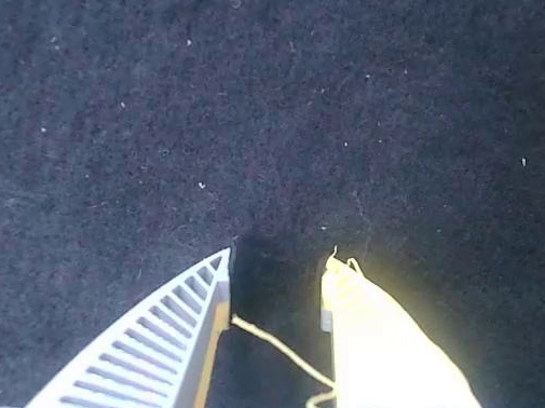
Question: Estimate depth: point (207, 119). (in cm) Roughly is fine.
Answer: 14 centimetres

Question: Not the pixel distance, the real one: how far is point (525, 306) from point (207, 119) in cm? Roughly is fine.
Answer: 10 centimetres

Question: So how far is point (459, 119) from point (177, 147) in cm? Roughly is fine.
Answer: 8 centimetres

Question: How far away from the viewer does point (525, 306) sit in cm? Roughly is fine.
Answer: 13 centimetres

